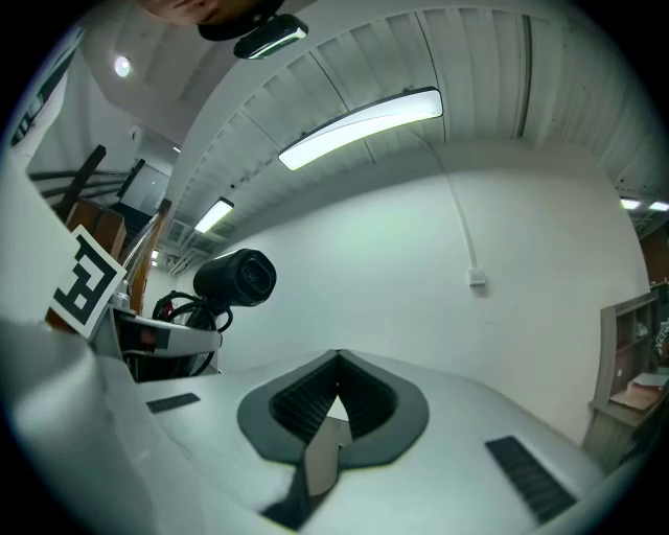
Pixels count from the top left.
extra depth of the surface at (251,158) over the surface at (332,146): 0.40 m
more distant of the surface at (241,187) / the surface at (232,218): The surface at (232,218)
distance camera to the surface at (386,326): 1.02 m
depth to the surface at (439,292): 0.91 m
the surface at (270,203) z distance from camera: 2.17 m
